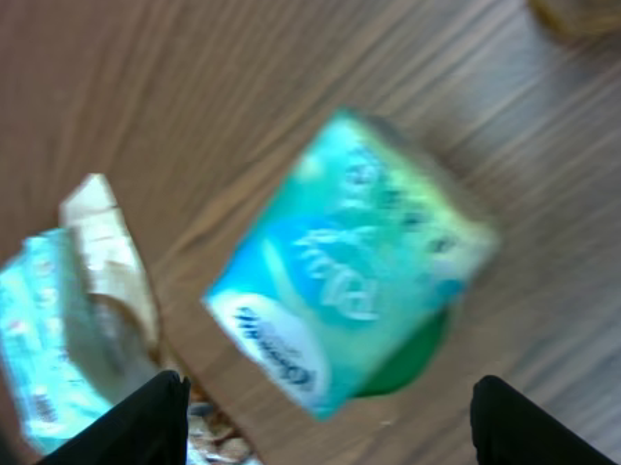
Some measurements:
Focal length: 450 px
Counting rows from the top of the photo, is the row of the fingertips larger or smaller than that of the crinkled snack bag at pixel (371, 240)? larger
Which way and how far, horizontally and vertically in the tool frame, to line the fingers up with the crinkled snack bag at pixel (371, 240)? 0.3 inches right, 0.9 inches up
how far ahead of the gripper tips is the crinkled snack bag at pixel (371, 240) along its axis 1.1 inches
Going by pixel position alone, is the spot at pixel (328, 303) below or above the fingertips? above
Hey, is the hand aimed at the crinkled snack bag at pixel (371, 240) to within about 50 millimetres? yes
